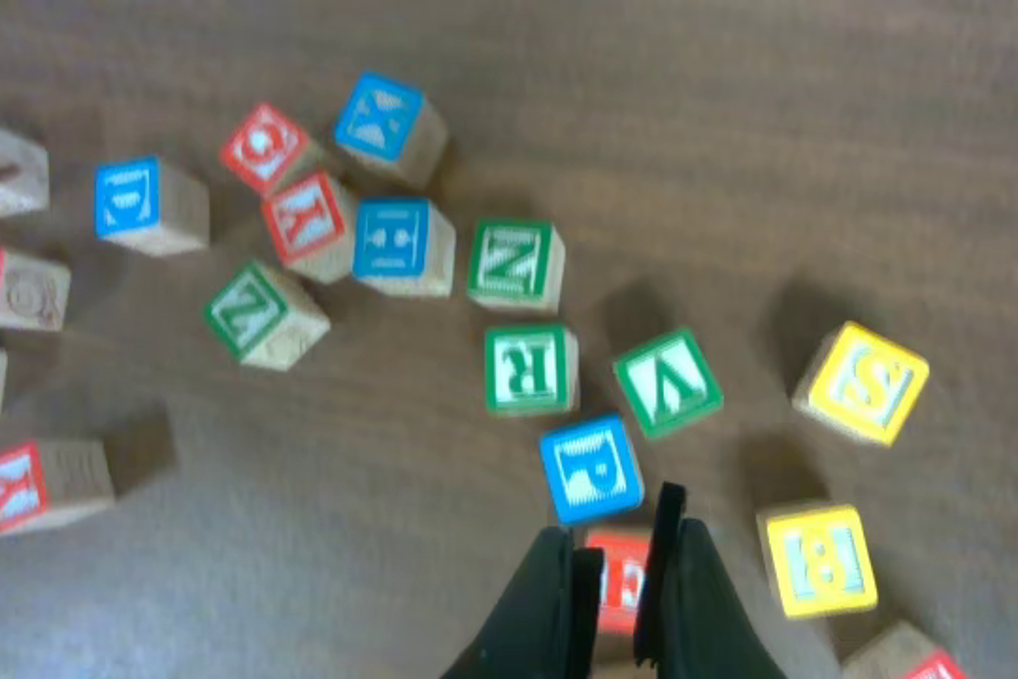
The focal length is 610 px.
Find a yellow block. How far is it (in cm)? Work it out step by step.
Pixel: (817, 546)
Edge pixels: (811, 509), (829, 614)
Span in pixels = √((829 − 811)² + (614 − 509)²) = 107 px
Physical span ≈ 3.4 cm
Distance = focal length × physical span ÷ span in pixels = 610 × 3.4 ÷ 107 = 19.4 cm
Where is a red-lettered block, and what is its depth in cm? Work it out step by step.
Pixel: (623, 546)
Edge pixels: (606, 632), (618, 533)
Span in pixels = √((618 − 606)² + (632 − 533)²) = 100 px
Physical span ≈ 3.3 cm
Distance = focal length × physical span ÷ span in pixels = 610 × 3.3 ÷ 100 = 20.1 cm
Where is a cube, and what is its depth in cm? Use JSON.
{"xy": [149, 198], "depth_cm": 25.8}
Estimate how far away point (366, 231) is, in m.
0.241
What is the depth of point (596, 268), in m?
0.258
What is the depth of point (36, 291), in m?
0.279
